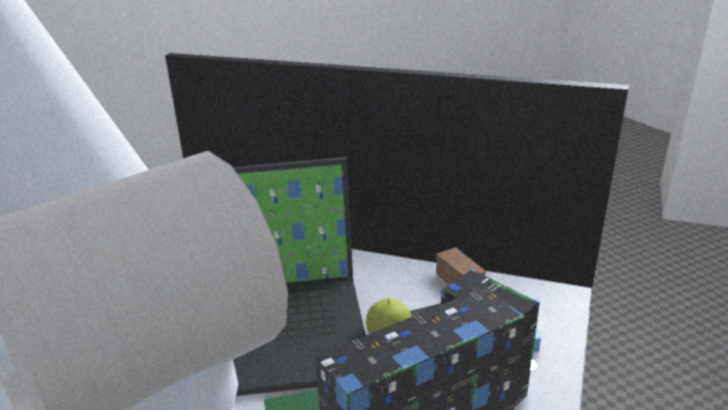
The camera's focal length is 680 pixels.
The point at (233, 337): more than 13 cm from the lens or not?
Yes

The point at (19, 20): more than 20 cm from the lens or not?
Yes

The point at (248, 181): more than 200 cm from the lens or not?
No

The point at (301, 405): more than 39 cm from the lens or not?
Yes

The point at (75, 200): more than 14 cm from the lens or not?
Yes

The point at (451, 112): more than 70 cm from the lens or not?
Yes

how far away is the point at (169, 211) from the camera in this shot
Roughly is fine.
29 cm

